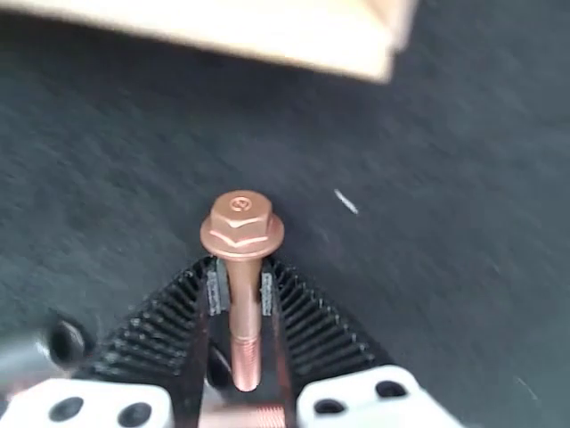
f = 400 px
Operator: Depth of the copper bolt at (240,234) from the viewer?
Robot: roughly 4.4 inches
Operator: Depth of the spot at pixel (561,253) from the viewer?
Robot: roughly 5.3 inches
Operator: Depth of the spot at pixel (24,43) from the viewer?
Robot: roughly 4.4 inches
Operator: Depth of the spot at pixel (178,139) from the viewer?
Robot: roughly 4.8 inches
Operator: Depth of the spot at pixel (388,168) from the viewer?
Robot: roughly 4.9 inches
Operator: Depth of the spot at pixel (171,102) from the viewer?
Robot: roughly 4.6 inches
